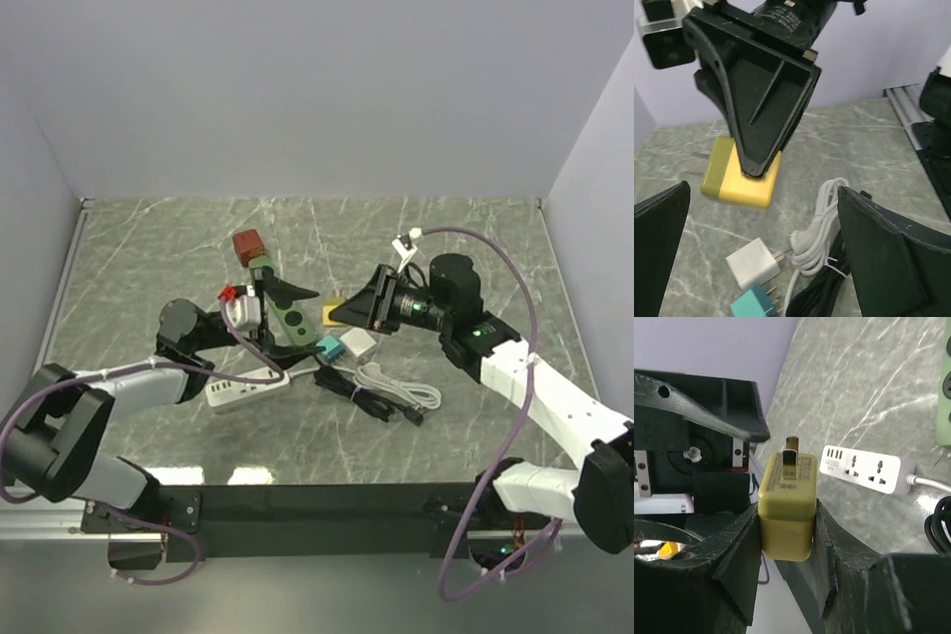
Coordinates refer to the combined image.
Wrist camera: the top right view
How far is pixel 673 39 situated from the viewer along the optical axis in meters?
0.215

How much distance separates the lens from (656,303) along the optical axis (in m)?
0.105

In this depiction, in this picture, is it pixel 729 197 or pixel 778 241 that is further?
pixel 778 241

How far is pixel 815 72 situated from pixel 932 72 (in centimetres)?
31.8

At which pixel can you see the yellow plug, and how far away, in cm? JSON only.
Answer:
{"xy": [740, 181], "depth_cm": 15.8}

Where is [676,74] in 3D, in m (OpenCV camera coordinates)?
(-0.330, -0.238, 0.710)

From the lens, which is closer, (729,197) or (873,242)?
(873,242)

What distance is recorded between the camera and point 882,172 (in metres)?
0.481

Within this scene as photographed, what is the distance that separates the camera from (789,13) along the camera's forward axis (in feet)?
0.664

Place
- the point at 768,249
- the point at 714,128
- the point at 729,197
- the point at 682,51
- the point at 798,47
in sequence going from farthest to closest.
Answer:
the point at 714,128
the point at 768,249
the point at 682,51
the point at 798,47
the point at 729,197

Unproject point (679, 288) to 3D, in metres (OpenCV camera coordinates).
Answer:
(-0.163, 0.189, 0.359)

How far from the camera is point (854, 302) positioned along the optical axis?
0.316 metres

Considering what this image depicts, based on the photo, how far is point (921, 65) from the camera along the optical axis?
68.1cm

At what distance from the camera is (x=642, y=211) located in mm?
95

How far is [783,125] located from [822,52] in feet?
1.830

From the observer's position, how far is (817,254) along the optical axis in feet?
1.112

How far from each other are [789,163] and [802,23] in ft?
1.167

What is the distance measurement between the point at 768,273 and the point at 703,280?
106mm
